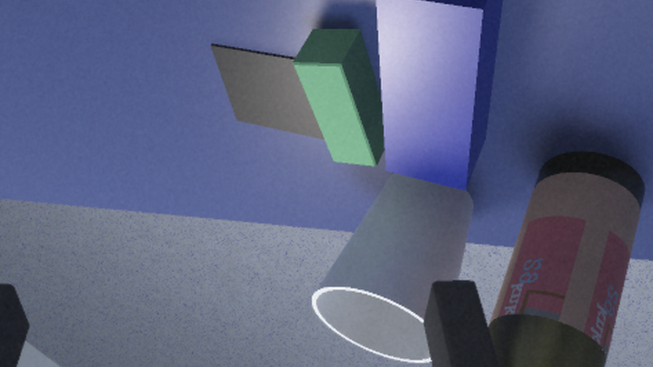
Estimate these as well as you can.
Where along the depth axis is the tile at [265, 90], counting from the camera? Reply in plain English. In camera coordinates, the tile at [265, 90] has a depth of 434 millimetres.
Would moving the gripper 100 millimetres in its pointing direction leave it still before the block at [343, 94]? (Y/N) Y
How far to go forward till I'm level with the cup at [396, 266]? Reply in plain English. The cup at [396, 266] lies ahead of the gripper tips, along the gripper axis, by 172 millimetres.
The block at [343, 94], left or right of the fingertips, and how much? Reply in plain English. The horizontal offset in the image from the tool tip to the block at [343, 94] is 48 millimetres right.
